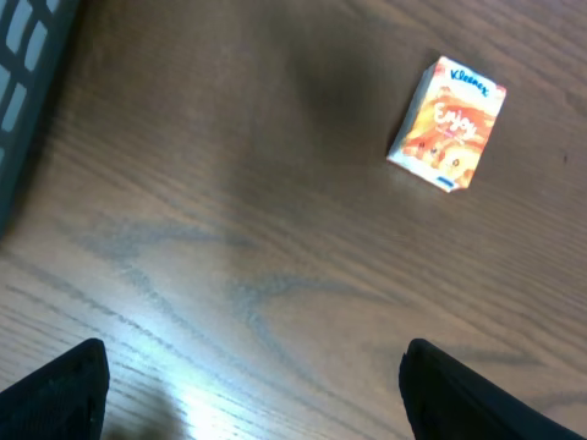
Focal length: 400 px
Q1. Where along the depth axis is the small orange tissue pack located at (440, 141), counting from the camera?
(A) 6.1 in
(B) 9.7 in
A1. (B)

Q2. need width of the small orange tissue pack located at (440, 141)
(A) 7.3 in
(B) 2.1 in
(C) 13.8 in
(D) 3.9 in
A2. (B)

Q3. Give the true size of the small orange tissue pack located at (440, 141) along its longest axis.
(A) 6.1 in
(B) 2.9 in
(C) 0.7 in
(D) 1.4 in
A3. (B)

